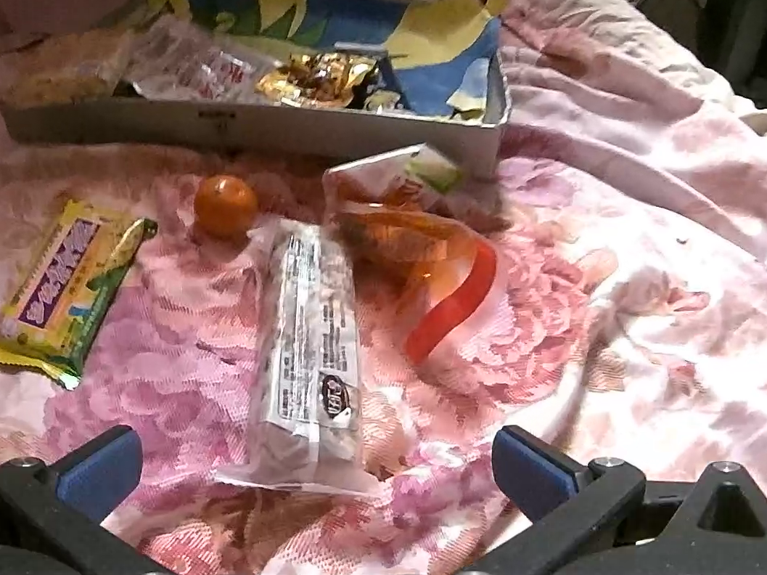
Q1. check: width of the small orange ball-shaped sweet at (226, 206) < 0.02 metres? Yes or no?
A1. No

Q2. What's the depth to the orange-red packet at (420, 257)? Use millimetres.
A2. About 246 millimetres

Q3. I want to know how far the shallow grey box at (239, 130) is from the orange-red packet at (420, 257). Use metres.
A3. About 0.141 metres

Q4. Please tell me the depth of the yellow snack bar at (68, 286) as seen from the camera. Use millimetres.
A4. About 253 millimetres

